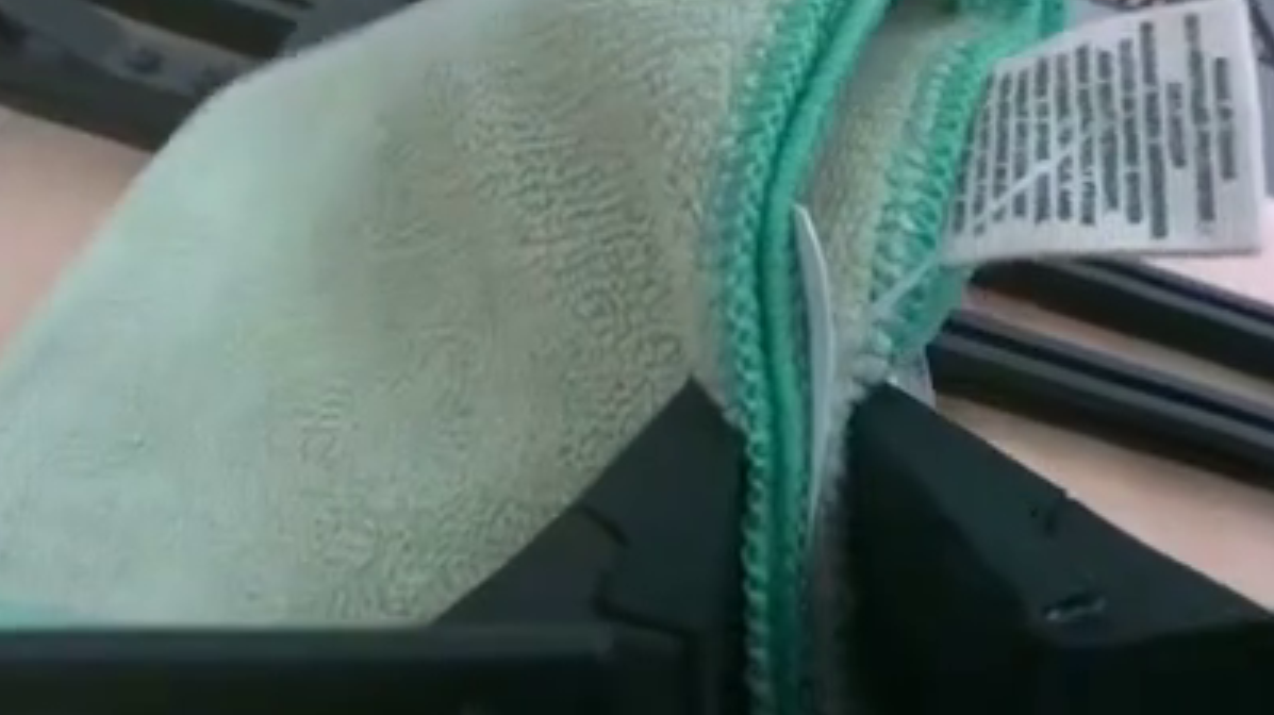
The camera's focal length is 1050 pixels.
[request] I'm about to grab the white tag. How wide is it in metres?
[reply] 0.027
